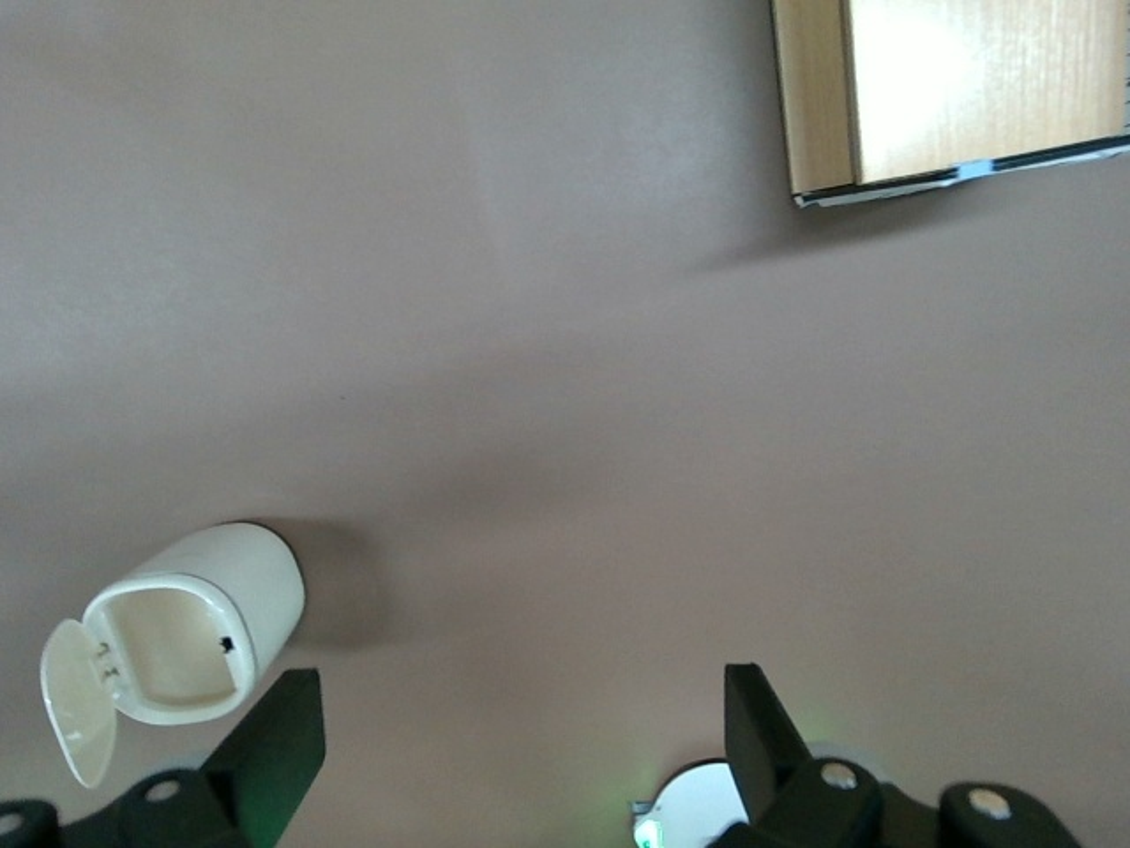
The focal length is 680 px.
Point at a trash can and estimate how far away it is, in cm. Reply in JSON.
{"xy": [173, 643], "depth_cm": 58.1}
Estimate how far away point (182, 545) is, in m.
0.600
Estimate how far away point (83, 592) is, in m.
0.684
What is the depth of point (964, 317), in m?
0.585
